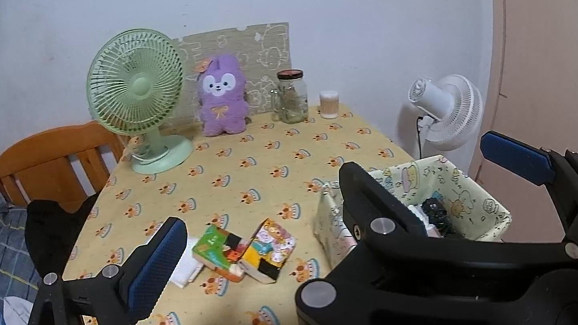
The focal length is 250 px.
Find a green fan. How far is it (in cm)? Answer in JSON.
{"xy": [134, 80], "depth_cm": 38.3}
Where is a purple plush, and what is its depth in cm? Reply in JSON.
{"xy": [221, 84], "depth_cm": 62.4}
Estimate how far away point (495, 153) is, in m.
0.112
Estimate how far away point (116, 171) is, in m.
0.533
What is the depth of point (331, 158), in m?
0.510
